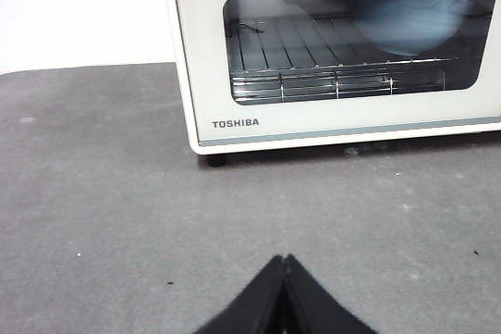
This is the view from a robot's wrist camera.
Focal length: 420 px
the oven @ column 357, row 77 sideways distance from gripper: Right 63 mm
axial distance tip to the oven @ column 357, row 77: 271 mm
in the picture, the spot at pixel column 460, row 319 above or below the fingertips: Below
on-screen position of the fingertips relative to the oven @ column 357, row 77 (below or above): Below
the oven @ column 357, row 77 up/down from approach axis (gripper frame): Up 30 mm
